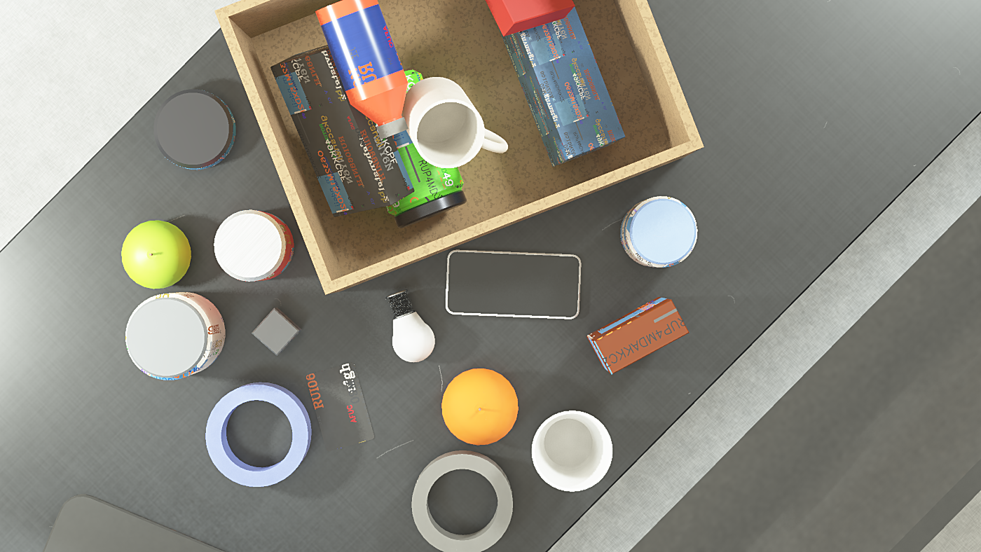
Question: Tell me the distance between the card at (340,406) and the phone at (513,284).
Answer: 0.23 m

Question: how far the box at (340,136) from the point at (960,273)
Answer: 0.94 m

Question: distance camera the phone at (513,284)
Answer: 2.45 m

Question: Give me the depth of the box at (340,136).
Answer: 2.36 m

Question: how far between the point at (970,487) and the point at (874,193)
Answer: 0.50 m

